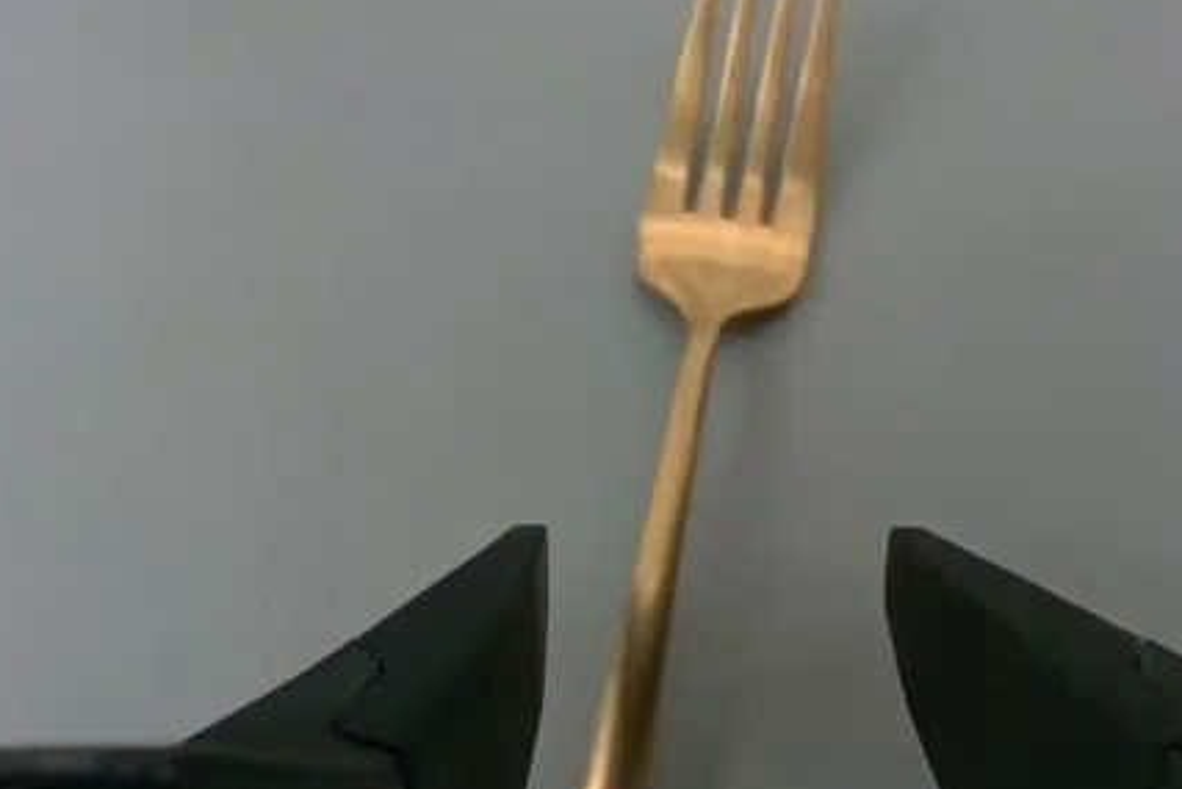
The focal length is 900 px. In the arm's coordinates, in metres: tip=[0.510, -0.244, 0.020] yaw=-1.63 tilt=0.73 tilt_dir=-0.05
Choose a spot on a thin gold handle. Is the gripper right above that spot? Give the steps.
Thin gold handle: at (635, 687)
Where the gripper would land: (713, 586)
Gap right in the picture ≈ -0.011 m
Gap up in the picture ≈ -0.014 m
Picture right, in the arm's axes = (cos(yaw), sin(yaw)) = (cos(-1.63), sin(-1.63)) = (-0.059, -0.998)
Picture up, in the arm's axes = (-sin(yaw), cos(yaw)) = (0.998, -0.059)
Move = gap right · picture right + gap up · picture up = -0.011 · (-0.059, -0.998) + (-0.014) · (0.998, -0.059) = (-0.013, 0.012) m
Target = tip + move = (0.510, -0.244) + (-0.013, 0.012) = (0.497, -0.232) m
Distance to move = √((-0.013)² + 0.012²) = 0.018 m
Lined up (within 0.02 m)? 0.018 < 0.02, so yes
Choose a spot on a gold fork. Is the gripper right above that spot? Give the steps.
Gold fork: at (726, 231)
Where the gripper would land: (713, 586)
Gap right in the picture ≈ 0.003 m
Gap up in the picture ≈ 0.052 m
Picture right, in the arm's axes = (cos(yaw), sin(yaw)) = (cos(-1.63), sin(-1.63)) = (-0.059, -0.998)
Picture up, in the arm's axes = (-sin(yaw), cos(yaw)) = (0.998, -0.059)
Move = gap right · picture right + gap up · picture up = 0.003 · (-0.059, -0.998) + 0.052 · (0.998, -0.059) = (0.052, -0.006) m
Target = tip + move = (0.510, -0.244) + (0.052, -0.006) = (0.562, -0.250) m
Distance to move = √(0.052² + (-0.006)²) = 0.052 m
Lined up (within 0.02 m)? 0.052 ≥ 0.02, so no
